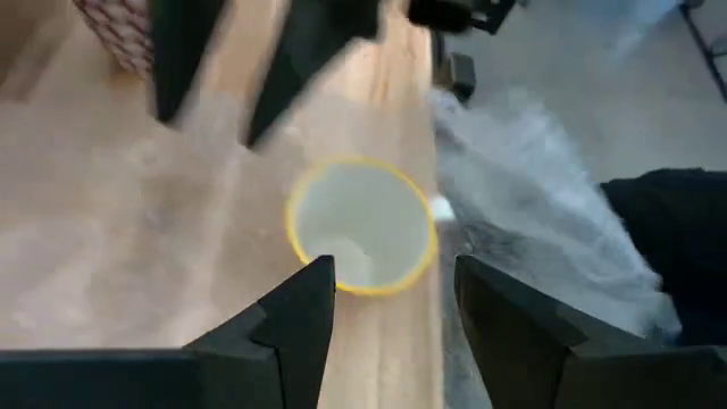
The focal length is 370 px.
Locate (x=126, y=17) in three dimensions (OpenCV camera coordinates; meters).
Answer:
(-0.176, -0.140, 0.267)

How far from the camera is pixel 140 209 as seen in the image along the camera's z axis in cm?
28.2

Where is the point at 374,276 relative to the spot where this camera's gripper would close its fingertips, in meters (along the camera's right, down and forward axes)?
(-0.004, 0.038, 0.198)

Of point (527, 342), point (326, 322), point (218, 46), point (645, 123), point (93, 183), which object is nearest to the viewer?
point (527, 342)

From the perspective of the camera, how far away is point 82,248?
0.261 m

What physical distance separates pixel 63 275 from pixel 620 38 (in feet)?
7.996

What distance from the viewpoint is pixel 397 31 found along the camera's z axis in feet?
1.465

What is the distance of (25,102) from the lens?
0.967 ft

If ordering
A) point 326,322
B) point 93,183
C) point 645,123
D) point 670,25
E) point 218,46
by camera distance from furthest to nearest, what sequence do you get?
1. point 670,25
2. point 645,123
3. point 218,46
4. point 93,183
5. point 326,322

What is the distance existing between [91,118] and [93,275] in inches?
5.35

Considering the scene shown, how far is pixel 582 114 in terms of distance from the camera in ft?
5.069

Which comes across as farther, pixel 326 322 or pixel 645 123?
pixel 645 123

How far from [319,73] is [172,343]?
8.30 inches

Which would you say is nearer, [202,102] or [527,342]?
[527,342]

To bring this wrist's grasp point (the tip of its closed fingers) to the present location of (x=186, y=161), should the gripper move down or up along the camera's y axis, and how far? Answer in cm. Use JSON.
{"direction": "up", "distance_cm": 5.8}

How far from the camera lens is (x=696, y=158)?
5.310ft

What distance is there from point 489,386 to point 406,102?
352mm

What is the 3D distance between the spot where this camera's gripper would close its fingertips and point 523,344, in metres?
0.045

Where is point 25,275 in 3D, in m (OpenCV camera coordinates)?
(-0.230, 0.045, 0.246)

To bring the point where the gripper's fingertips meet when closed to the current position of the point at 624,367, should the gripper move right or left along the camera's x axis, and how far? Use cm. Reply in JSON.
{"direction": "right", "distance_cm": 2.3}

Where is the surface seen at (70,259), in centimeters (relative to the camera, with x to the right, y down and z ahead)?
(-20.8, 3.6, 25.6)

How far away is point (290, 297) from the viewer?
7.6cm

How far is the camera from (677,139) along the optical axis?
5.401 ft

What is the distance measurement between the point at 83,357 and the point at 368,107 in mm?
371

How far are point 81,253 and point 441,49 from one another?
423 mm

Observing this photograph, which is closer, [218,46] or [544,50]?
[218,46]

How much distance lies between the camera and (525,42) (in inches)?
66.02
